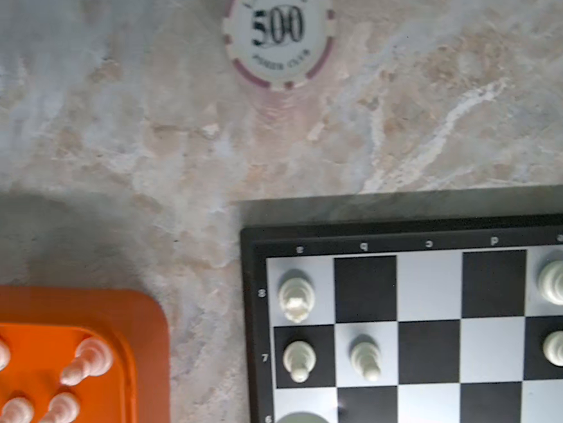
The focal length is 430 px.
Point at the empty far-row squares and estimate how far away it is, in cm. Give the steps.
Position in the image: (428, 284)
Endpoints: (429, 252), (430, 319)
Size in the image = √((430 − 429)² + (319 − 252)²) = 67 px
Physical size ≈ 3.1 cm
Depth = focal length × physical size ÷ size in the image = 430 × 3.1 ÷ 67 = 19.9 cm
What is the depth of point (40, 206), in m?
0.23
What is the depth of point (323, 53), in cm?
15.3
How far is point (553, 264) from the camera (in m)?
0.21
